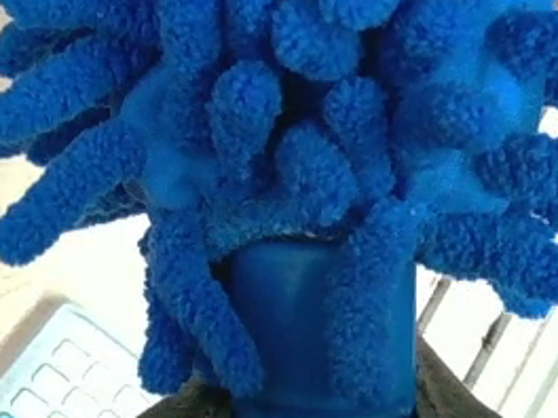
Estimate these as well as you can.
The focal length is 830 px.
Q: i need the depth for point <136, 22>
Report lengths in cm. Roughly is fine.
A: 10 cm.
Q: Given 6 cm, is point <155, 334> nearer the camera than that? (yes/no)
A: No.
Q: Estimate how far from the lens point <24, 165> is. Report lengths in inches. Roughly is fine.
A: 12 in.
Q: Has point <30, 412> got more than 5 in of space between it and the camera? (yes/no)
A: Yes.
